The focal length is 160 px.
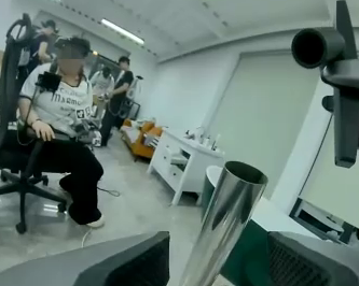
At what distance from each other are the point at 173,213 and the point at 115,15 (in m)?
4.687

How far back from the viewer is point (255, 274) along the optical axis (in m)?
0.799

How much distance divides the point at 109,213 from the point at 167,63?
4630mm

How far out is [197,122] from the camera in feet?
9.306

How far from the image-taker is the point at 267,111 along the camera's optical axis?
1921mm

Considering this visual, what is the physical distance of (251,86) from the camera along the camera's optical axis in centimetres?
226.5

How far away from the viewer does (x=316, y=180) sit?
47.96 inches

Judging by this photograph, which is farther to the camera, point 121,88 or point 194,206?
point 121,88

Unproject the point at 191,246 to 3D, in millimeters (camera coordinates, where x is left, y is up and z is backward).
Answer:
(-66, -887, -1249)

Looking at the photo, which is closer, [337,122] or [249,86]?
[337,122]

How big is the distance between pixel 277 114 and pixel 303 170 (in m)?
0.852

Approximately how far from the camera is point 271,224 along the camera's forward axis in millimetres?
903

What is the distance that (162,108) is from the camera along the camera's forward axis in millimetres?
4186

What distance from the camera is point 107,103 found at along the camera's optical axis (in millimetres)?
2953

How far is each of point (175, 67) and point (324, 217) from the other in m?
4.688

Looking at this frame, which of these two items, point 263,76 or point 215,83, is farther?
point 215,83

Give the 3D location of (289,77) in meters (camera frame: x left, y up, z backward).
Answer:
(-1.407, 0.906, -1.768)
